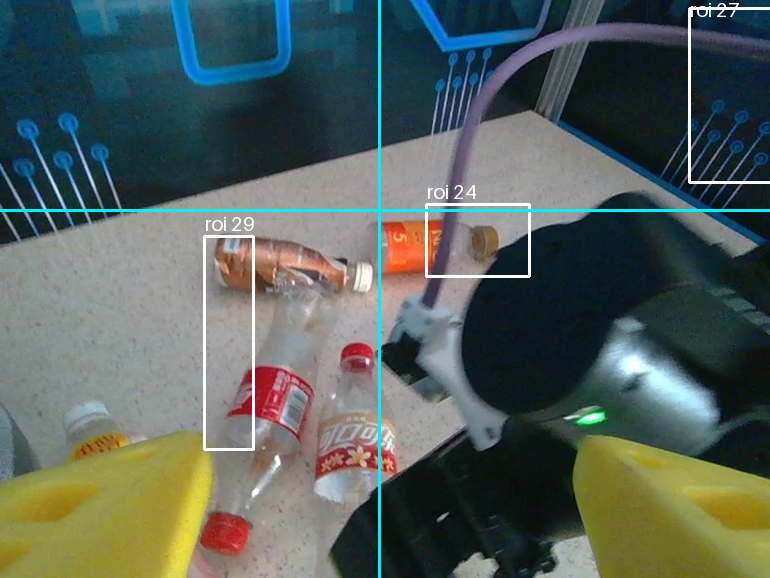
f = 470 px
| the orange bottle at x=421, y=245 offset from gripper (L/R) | 0.031 m right |
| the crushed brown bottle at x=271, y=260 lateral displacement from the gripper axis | 0.124 m left |
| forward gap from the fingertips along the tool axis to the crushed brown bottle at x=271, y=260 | 0.369 m |
